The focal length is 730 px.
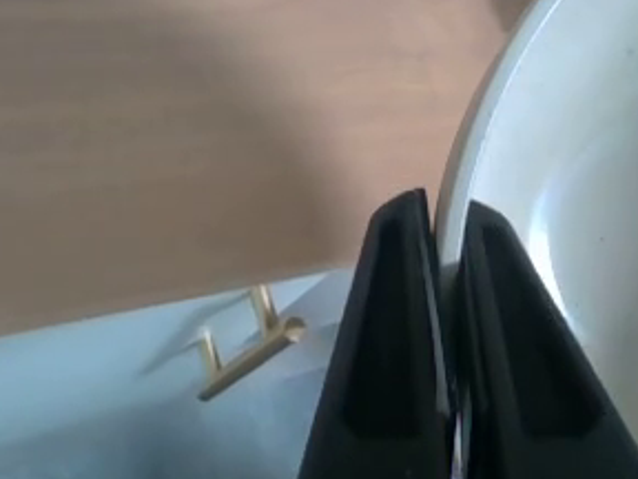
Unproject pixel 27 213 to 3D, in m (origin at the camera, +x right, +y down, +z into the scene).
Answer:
(-0.081, -0.007, 0.211)

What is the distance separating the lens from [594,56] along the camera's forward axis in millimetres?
135

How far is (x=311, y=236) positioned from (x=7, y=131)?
0.10m

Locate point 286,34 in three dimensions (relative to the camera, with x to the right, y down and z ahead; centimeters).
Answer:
(-1.1, -7.8, 27.8)

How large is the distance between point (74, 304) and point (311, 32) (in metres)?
0.14

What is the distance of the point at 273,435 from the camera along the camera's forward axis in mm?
1002

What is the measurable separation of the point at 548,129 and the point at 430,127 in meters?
0.15

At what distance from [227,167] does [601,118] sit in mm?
133

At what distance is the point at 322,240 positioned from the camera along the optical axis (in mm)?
254

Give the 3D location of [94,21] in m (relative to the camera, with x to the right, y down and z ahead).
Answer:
(-0.073, -0.071, 0.244)

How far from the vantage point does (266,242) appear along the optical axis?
0.24 metres

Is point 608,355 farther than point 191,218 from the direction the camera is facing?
No

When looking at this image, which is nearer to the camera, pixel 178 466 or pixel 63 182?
pixel 63 182

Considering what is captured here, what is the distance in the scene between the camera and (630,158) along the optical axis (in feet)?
0.49

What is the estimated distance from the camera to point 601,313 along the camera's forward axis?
0.15m

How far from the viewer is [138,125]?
0.773 ft

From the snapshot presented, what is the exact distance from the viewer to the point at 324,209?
0.26m

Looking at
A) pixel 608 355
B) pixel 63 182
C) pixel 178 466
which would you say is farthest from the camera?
pixel 178 466

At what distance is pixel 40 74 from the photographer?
229 millimetres

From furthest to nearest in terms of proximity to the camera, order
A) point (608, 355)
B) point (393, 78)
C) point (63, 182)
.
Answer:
point (393, 78) → point (63, 182) → point (608, 355)

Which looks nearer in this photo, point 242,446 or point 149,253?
point 149,253

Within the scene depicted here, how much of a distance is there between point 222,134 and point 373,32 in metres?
0.09
